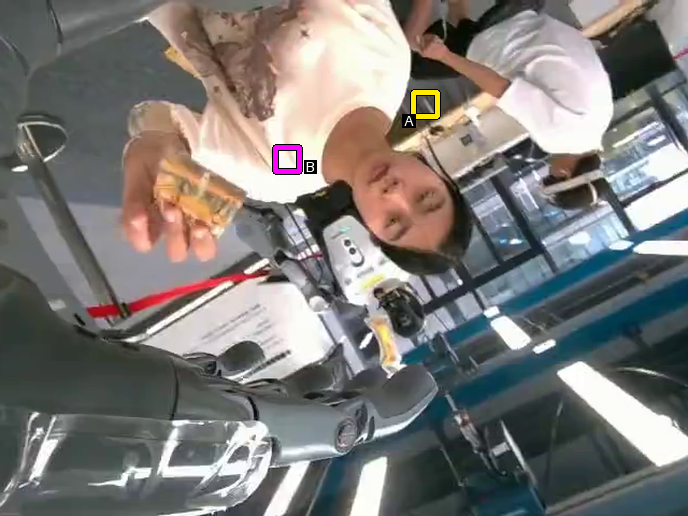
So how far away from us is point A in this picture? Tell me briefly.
8.4 feet from the camera.

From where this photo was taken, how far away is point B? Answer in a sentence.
I'd say 2.8 feet.

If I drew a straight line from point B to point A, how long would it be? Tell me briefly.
6.3 feet

